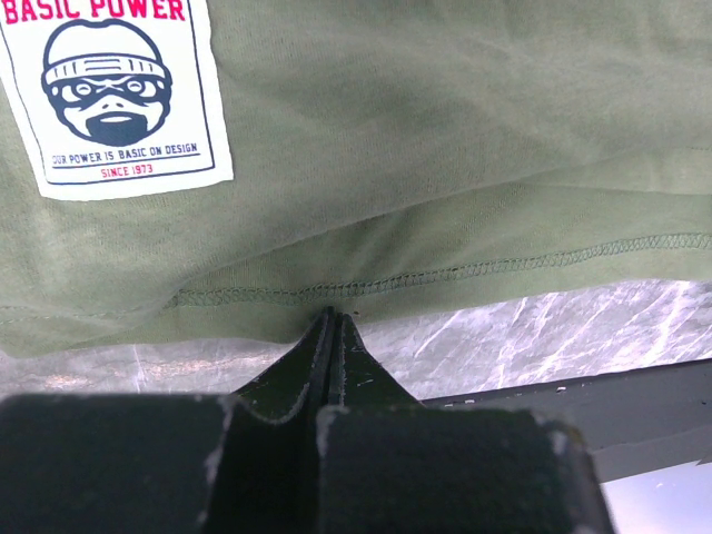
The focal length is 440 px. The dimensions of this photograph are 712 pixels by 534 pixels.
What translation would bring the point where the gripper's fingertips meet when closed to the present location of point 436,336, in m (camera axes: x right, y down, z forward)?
(0.038, 0.009, 0.023)

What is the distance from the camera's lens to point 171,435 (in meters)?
0.03

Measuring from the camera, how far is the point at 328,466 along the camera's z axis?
3.1 cm

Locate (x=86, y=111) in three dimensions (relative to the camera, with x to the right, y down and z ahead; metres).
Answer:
(-0.058, -0.034, 0.094)

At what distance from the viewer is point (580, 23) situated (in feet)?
0.38

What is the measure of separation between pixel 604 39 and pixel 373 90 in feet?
0.23

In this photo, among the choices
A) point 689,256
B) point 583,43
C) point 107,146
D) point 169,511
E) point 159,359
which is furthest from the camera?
point 689,256

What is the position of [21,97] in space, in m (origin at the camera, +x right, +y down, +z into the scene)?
(-0.069, -0.036, 0.089)

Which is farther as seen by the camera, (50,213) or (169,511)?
(50,213)

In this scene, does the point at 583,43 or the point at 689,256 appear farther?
the point at 689,256

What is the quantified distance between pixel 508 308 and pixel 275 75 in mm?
124

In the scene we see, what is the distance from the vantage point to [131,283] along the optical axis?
0.12 metres

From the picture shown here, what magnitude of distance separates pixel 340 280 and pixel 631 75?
0.351ft

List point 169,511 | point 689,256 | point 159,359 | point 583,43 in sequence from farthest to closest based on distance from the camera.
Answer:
point 689,256
point 159,359
point 583,43
point 169,511

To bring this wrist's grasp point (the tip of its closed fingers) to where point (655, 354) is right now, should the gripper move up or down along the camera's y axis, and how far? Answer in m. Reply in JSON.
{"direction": "down", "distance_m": 0.027}

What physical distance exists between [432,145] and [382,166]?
0.01 metres

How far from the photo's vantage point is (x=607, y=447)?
270mm

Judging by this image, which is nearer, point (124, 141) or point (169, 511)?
point (169, 511)

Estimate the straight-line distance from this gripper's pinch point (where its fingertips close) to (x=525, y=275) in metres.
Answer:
0.07

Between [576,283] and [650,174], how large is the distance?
47 mm

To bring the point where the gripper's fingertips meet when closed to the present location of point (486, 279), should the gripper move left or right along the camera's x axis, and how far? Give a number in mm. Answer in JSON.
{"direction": "right", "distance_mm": 54}

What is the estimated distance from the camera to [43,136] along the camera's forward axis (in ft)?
0.31

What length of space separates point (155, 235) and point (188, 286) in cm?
2.4

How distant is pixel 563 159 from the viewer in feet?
0.44

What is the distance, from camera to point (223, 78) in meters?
0.10

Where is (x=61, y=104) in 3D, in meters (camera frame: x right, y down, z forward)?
(-0.062, -0.035, 0.091)

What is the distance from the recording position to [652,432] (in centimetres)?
27.6
